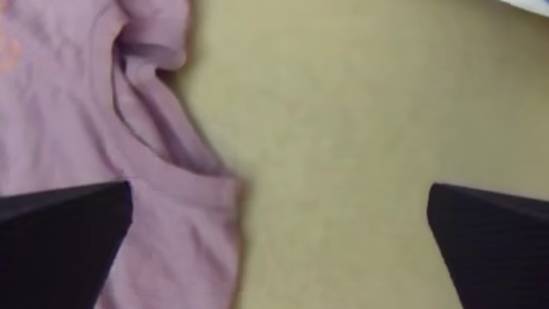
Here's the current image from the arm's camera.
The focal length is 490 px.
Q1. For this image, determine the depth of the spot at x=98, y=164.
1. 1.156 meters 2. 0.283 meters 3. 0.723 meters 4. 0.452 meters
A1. 2

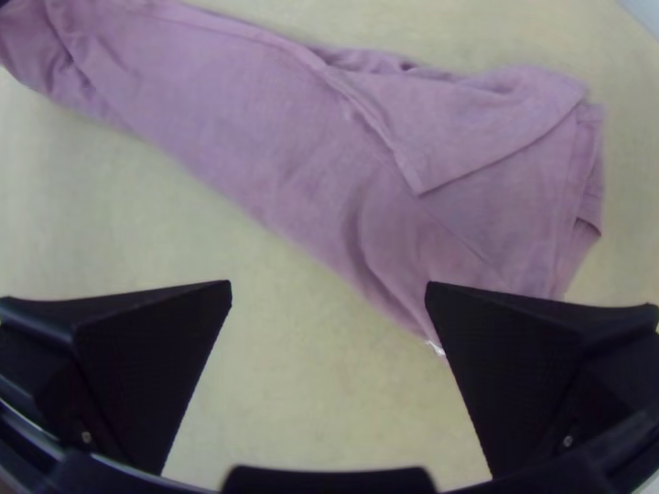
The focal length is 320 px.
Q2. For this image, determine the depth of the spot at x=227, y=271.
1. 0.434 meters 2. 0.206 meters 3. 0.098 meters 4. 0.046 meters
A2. 2

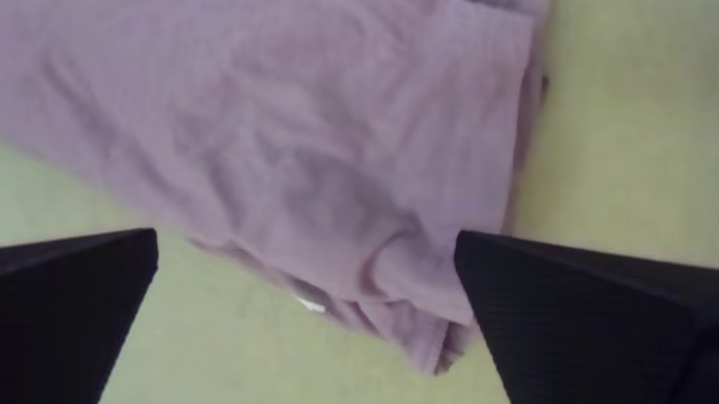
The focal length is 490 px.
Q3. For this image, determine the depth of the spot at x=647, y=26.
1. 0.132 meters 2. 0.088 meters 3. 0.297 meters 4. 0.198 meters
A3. 4

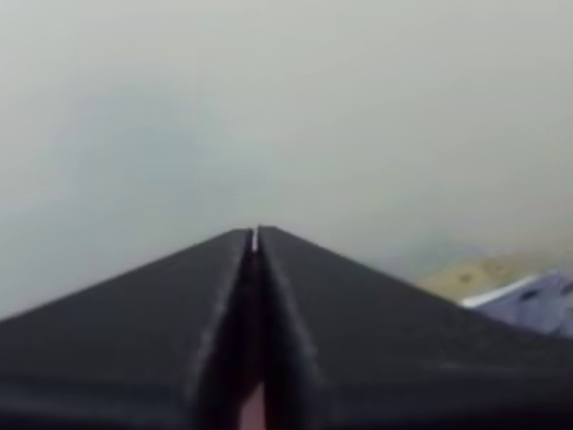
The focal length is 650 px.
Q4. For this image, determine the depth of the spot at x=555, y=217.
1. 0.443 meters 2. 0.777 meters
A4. 2

